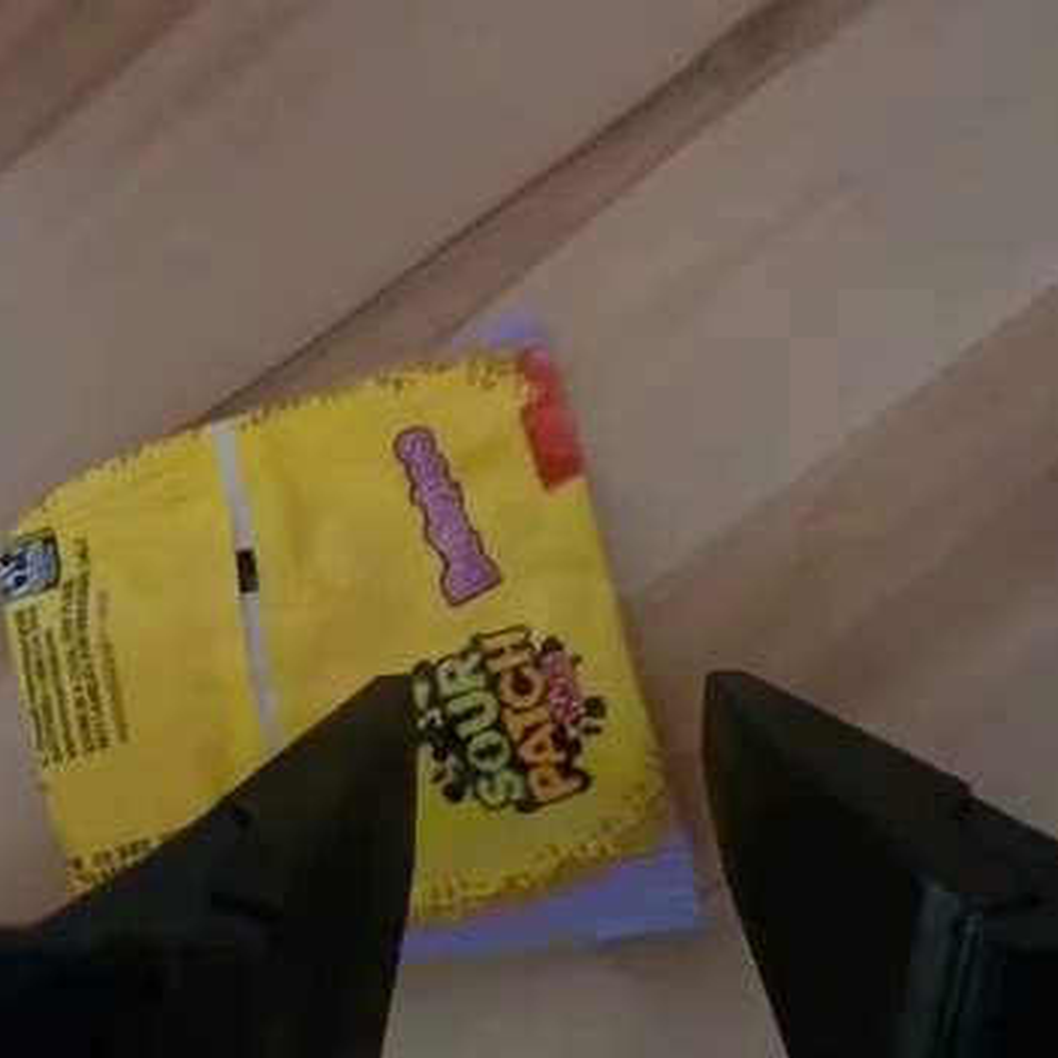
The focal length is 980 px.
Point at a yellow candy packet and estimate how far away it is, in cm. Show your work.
Pixel: (342, 541)
Edges: (43, 777), (620, 623)
Span in the image = √((620 - 43)² + (777 - 623)²) = 597 px
True span ≈ 8.1 cm
Distance from the camera = focal length × true span / span in the image = 980 × 8.1 / 597 = 13.3 cm
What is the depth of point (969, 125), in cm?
12.2
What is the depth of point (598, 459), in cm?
12.9
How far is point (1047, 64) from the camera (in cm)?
12.1
